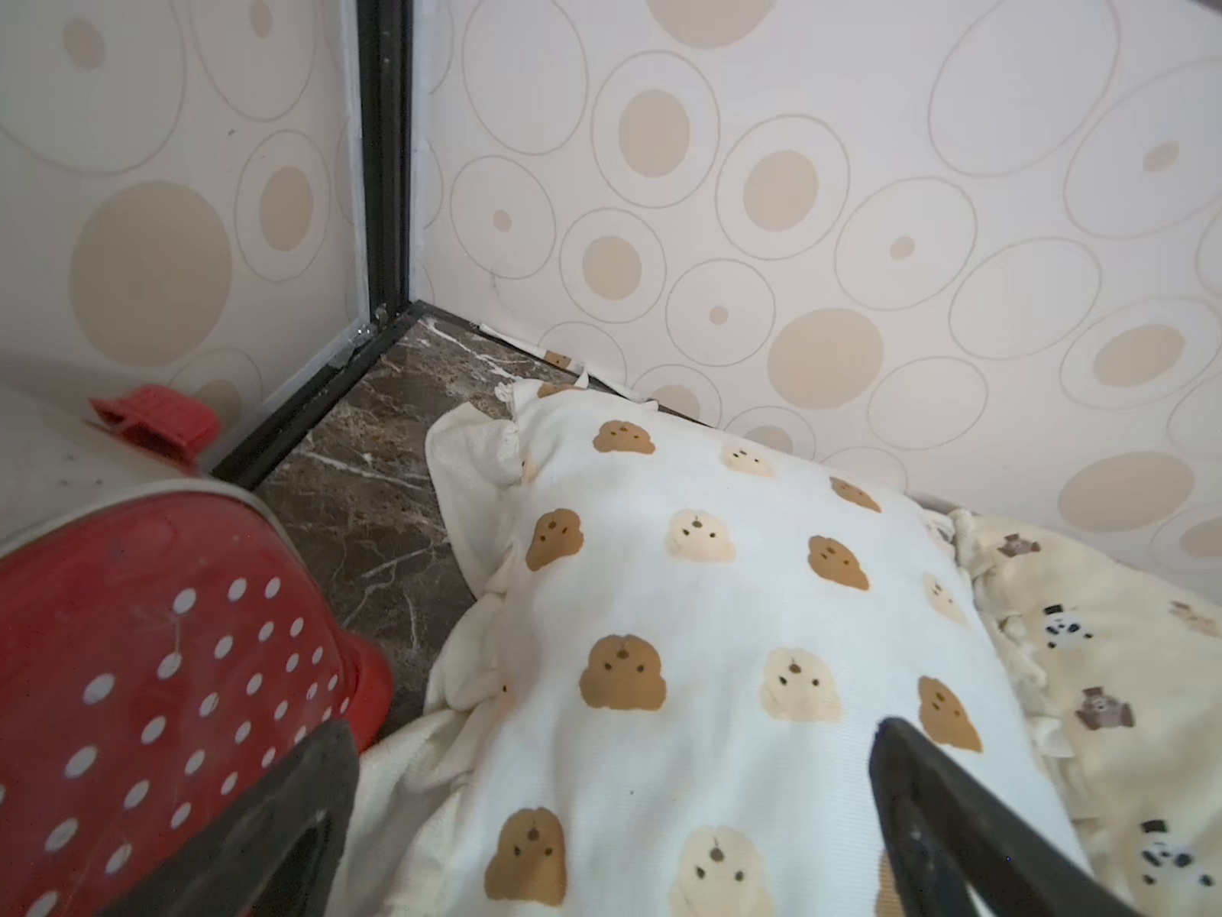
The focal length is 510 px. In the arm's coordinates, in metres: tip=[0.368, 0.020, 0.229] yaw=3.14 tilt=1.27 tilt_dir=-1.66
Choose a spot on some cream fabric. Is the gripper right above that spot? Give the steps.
Cream fabric: at (1200, 714)
Where the gripper would land: (500, 886)
Offset right in the image ≈ 0.423 m
Offset up in the image ≈ 0.088 m
Image right, in the arm's axes = (cos(yaw), sin(yaw)) = (cos(3.14), sin(3.14)) = (-1.000, 0.002)
Image up, in the arm's axes = (-sin(yaw), cos(yaw)) = (-0.002, -1.000)
Move = offset right * image right + offset up * image up = 0.423 * (-1.000, 0.002) + 0.088 * (-0.002, -1.000) = (-0.423, -0.087) m
Target = tip + move = (0.368, 0.020) + (-0.423, -0.087) = (-0.055, -0.067) m
Length of the move = sqrt((-0.423)^2 + (-0.087)^2) = 0.432 m
Lined up (within 0.02 m)? 0.432 >= 0.02, so no
